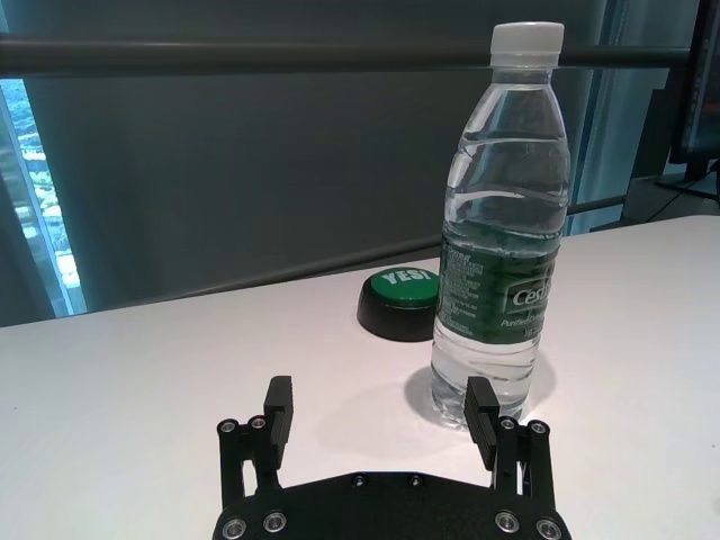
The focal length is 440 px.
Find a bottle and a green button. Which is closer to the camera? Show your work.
Bottle: at (506, 196), depth ≈ 20.4 cm
Green button: at (403, 287), depth ≈ 35.9 cm
Compare the depths: 20.4 < 35.9
Closer: bottle
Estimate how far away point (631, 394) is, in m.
0.292
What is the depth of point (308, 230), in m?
0.889
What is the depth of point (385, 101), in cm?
84.6
